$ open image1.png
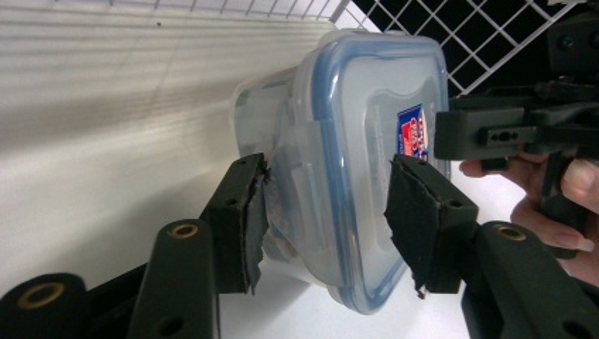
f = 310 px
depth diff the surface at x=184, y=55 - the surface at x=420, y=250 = 3.8in.
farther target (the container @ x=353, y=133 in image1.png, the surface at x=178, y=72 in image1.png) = The surface at x=178, y=72 in image1.png.
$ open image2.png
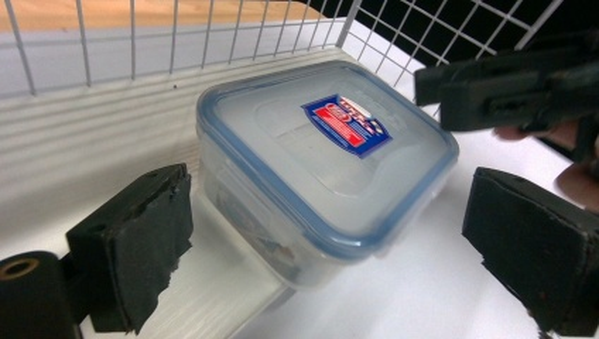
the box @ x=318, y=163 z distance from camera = 4.8in.
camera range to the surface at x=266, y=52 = 11.6in.
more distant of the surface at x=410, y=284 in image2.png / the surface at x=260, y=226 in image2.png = The surface at x=410, y=284 in image2.png.
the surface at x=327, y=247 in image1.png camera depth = 3.6in.
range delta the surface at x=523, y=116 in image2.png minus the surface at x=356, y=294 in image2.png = -0.9in.
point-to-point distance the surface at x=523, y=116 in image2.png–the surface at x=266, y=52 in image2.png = 8.8in.
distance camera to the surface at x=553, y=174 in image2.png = 14.0in.
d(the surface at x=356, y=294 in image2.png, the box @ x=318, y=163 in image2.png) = 3.2in.
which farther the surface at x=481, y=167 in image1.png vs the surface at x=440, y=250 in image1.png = The surface at x=481, y=167 in image1.png.
